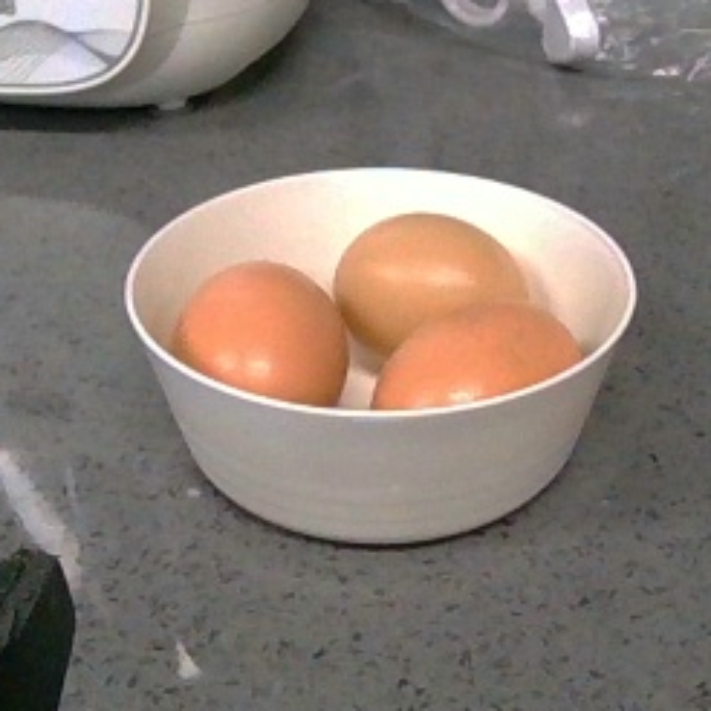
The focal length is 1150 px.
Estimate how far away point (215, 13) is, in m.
0.457
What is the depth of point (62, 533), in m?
0.262
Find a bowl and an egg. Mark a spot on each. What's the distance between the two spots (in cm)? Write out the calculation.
Bowl: pixel (348, 472), depth ≈ 23.6 cm
Egg: pixel (264, 330), depth ≈ 26.3 cm
Gap across the image ≈ 3.6 cm
Depth gap = 26.3 − 23.6 = 2.7 cm
Total distance = √(gap across the image² + depth gap²) = √(3.6² + 2.7²) = 4.5 cm
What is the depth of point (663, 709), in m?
0.221
